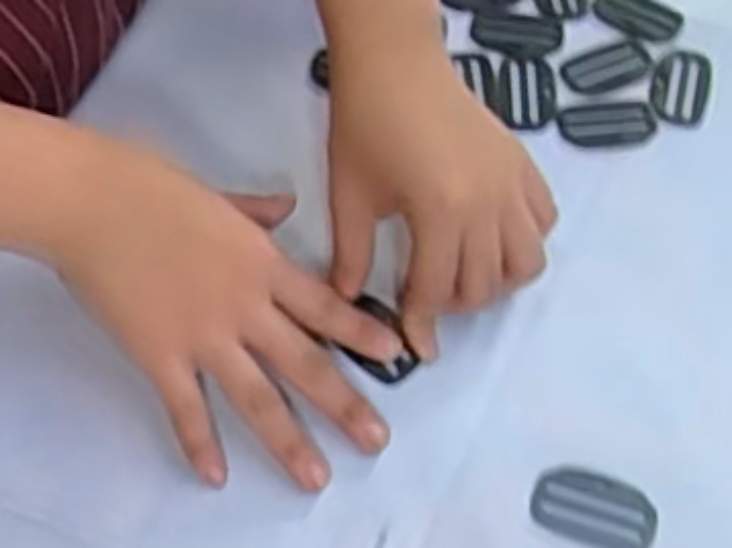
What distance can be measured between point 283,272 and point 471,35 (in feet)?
0.66

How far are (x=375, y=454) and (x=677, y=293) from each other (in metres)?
0.15

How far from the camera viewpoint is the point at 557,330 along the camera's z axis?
485mm

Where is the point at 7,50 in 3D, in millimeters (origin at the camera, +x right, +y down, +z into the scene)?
(-138, -86, 449)

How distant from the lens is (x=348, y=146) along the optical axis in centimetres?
46.4

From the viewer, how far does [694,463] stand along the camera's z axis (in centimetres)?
45.2

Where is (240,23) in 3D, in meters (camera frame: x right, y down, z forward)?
(-0.063, -0.126, 0.583)

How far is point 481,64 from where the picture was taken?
57.2cm

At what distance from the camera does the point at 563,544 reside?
1.434 ft

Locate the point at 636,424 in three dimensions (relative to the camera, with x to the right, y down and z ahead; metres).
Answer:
(0.108, 0.060, 0.461)

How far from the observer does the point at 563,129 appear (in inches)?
21.52

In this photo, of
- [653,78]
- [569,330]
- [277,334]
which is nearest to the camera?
[277,334]

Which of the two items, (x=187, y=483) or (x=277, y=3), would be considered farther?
(x=277, y=3)

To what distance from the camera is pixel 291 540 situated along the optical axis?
17.17 inches

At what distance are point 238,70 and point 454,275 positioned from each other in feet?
0.56

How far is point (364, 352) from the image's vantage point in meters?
0.47

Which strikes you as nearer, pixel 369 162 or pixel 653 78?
pixel 369 162

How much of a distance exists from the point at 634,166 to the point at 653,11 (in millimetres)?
107

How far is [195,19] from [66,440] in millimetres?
234

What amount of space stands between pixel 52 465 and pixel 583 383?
212 mm

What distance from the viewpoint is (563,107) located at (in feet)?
1.82

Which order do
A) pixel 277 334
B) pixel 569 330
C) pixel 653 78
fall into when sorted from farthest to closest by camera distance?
pixel 653 78
pixel 569 330
pixel 277 334

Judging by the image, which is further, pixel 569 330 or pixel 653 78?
pixel 653 78
